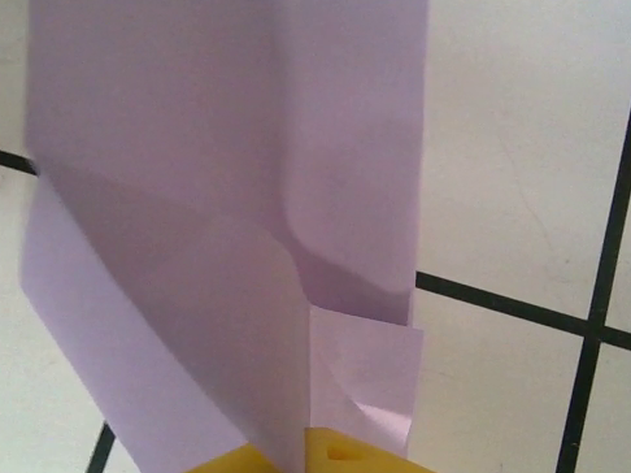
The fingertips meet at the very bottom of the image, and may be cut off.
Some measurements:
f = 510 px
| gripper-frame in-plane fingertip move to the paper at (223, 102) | 0.02m left, 0.05m up |
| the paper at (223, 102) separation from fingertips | 0.09m |
